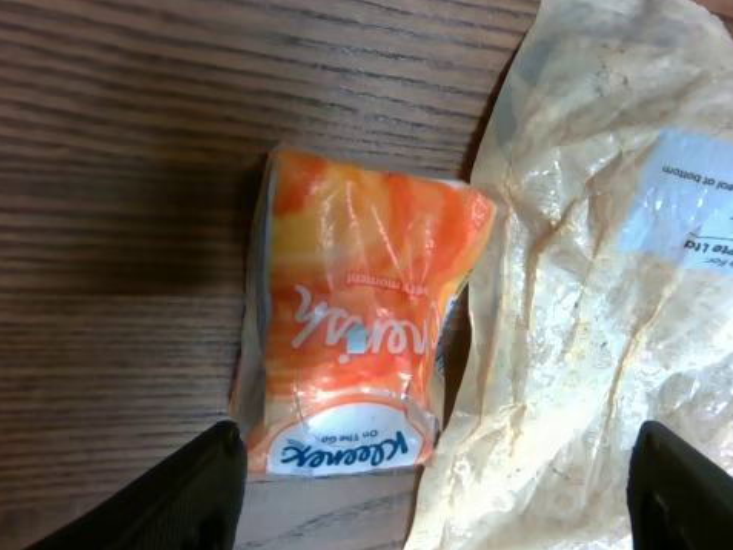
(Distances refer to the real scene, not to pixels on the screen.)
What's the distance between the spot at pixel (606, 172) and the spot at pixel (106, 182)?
Around 12 cm.
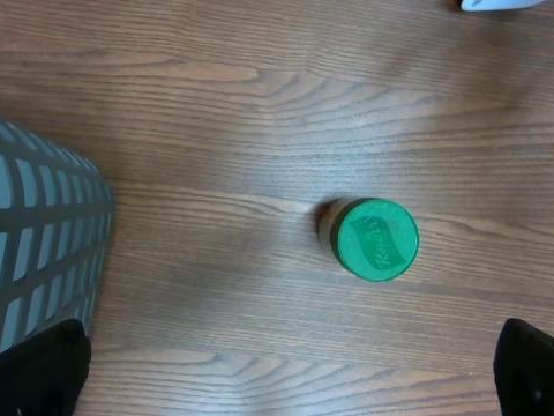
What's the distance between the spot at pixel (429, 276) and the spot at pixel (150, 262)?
Around 28 cm.
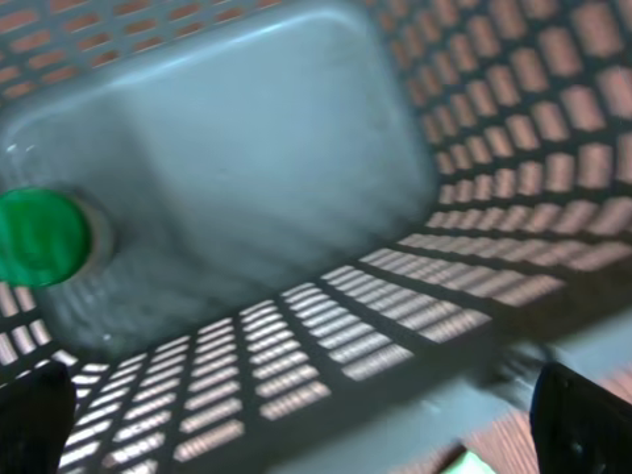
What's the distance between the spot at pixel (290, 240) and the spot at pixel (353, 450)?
Around 25 cm.
